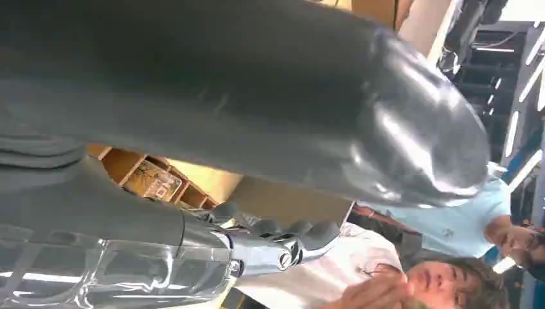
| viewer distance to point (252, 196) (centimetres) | 53.5 |
